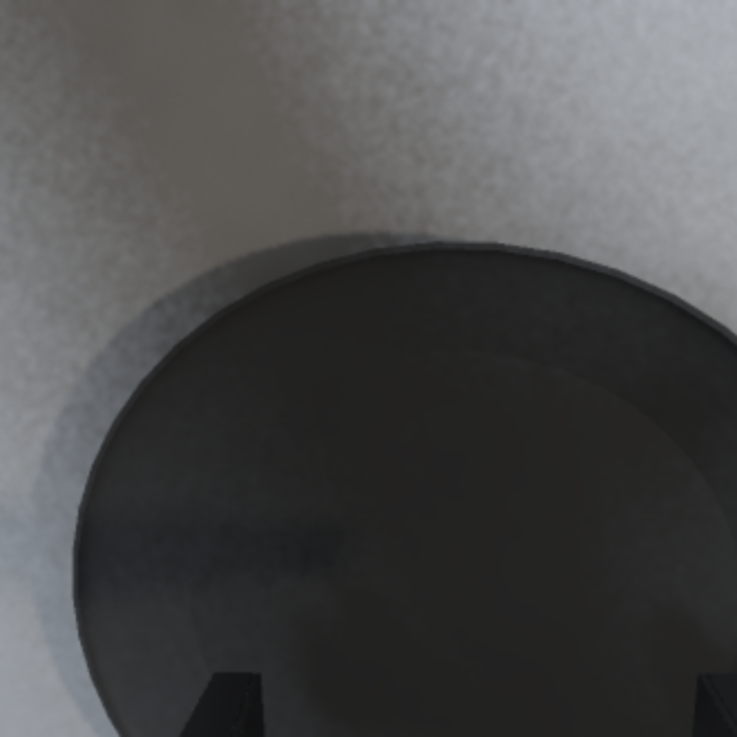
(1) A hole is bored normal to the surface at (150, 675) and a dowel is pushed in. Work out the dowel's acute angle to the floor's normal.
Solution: 19 deg
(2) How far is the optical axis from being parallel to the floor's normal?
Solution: 19 deg
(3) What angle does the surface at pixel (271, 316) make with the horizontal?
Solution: 26 deg
